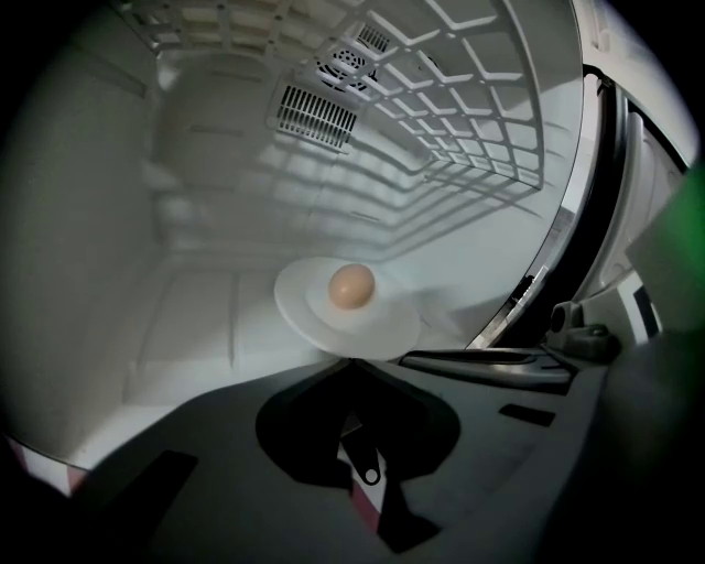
| the point at (275, 197) distance from viewpoint | 16.7 centimeters. |
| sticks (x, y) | Not in the image. |
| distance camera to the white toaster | Not found. |
| white plate position in the image | (370, 325) |
| the brown egg depth estimate | 13.9 centimeters. |
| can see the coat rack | No. |
